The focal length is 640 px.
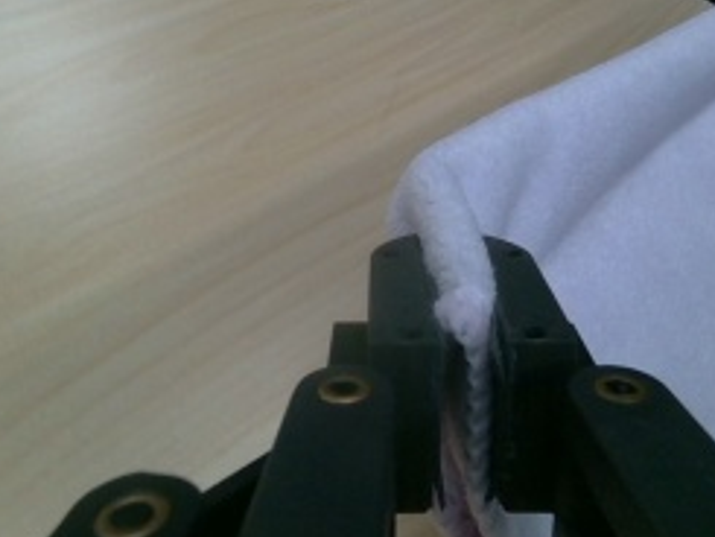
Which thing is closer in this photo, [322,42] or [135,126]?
[135,126]

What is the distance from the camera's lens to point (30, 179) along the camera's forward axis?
0.818ft

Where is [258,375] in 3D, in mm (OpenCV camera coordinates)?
(-33, 36, 217)

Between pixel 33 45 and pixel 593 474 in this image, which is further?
pixel 33 45

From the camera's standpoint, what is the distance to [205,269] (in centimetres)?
23.8

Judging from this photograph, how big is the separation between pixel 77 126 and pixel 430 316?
0.234m

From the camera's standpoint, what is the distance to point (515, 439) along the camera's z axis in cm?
8.0

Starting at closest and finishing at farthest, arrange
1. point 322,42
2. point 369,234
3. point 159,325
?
point 159,325
point 369,234
point 322,42

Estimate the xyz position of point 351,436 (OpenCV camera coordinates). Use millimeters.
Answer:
(-1, 17, 65)

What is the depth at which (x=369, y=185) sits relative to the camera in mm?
279

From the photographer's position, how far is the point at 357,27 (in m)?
0.350

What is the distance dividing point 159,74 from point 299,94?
6.6 centimetres

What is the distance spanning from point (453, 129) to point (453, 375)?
0.779 feet

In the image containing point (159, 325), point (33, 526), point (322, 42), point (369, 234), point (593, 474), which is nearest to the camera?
point (593, 474)

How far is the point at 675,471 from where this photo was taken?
5.7 cm

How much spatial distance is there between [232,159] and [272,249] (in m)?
0.051

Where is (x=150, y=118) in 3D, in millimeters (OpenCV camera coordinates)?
(-90, -66, 279)

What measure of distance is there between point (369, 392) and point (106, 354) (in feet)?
0.539

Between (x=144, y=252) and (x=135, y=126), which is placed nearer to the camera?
(x=144, y=252)

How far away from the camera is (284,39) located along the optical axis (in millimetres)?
332

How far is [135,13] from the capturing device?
32.2 cm

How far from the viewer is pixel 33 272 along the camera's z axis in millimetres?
226

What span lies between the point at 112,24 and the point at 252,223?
142 millimetres
